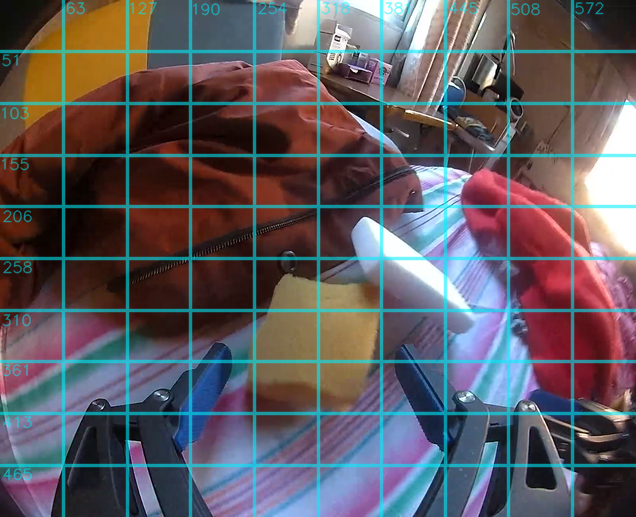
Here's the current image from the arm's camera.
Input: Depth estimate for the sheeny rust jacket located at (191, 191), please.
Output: 12.4 centimeters
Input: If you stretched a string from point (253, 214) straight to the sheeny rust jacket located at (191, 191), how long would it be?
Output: 4.2 centimeters
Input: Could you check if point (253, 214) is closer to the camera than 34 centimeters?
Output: yes
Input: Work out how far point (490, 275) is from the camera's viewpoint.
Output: 23.2 centimeters
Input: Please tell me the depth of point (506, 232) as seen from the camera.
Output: 22.0 centimeters
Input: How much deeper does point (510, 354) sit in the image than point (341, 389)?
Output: 7.6 centimeters
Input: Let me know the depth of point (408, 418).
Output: 12.8 centimeters
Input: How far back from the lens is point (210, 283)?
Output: 13.4 centimeters
